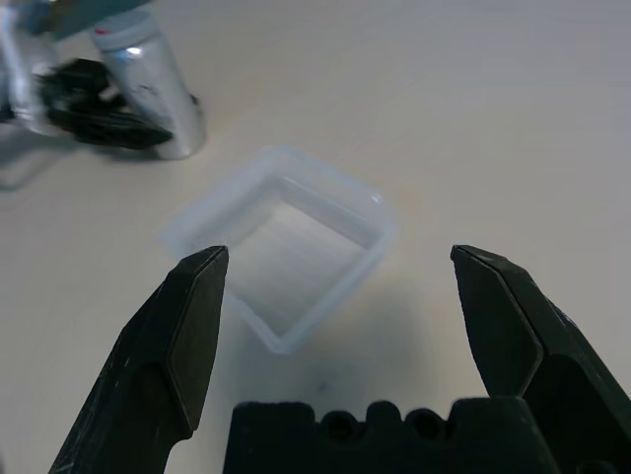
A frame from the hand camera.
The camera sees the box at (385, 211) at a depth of 26 centimetres.
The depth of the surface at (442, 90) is 35 centimetres.
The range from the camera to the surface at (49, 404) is 20 centimetres.
